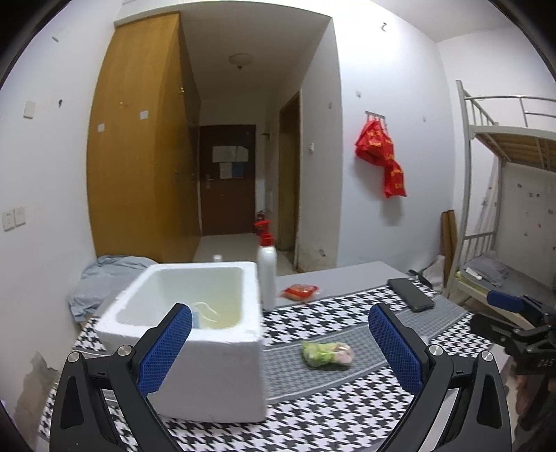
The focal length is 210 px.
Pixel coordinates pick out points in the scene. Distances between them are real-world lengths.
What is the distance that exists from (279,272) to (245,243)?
120.8cm

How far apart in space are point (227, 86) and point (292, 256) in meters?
2.89

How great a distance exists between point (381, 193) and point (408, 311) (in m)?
1.32

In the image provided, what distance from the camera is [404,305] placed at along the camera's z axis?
0.46 meters

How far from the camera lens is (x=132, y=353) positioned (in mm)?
61

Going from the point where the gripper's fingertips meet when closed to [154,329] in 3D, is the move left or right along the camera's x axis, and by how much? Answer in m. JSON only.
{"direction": "left", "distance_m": 0.056}

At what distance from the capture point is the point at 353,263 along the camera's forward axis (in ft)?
5.38

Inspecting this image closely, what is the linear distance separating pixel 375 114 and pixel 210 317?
1737mm

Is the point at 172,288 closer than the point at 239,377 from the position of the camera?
No

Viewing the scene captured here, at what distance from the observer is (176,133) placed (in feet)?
5.50

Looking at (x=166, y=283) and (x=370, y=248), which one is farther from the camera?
(x=370, y=248)

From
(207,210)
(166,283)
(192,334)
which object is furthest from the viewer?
(207,210)

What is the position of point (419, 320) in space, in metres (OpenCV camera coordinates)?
(0.326, 0.181, 0.397)

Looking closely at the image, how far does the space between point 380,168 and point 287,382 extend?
162.8cm

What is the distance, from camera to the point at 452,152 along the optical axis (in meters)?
1.67

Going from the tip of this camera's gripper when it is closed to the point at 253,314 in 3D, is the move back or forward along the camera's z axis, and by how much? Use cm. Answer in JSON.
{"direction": "forward", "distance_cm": 6.7}

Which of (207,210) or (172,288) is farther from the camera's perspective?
(207,210)

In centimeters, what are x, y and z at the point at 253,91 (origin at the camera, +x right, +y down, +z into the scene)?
(-45.5, -258.2, 299.8)

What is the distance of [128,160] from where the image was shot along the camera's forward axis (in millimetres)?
1096

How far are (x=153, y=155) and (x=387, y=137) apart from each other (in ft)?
5.46

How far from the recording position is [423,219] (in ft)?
5.74

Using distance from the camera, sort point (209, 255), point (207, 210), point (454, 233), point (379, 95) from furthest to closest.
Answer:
point (207, 210)
point (209, 255)
point (454, 233)
point (379, 95)

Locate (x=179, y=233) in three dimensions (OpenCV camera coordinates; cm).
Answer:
(-101.5, -9.1, 200.6)

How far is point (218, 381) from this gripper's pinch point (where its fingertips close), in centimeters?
12.4

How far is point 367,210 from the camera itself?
154.0cm

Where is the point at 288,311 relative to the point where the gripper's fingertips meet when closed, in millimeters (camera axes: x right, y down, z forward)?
(20, 123, 338)

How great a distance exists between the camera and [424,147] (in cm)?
154.3
